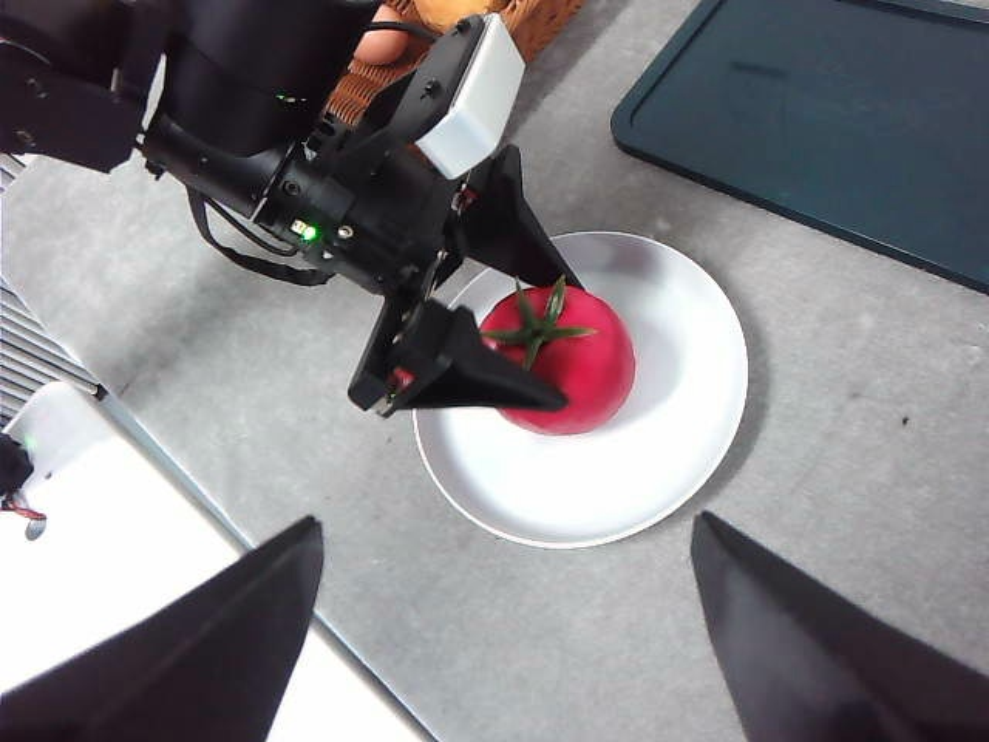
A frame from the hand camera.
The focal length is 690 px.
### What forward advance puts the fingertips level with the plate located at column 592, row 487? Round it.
About 21cm.

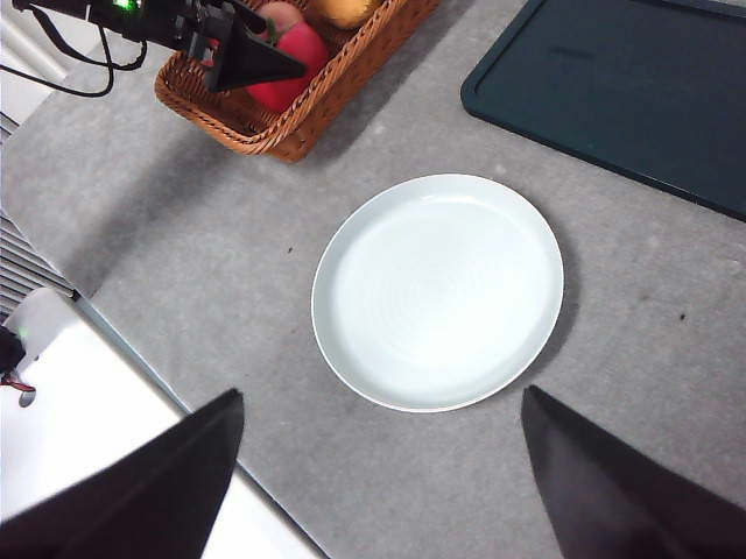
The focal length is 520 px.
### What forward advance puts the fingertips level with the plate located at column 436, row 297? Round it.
About 25cm.

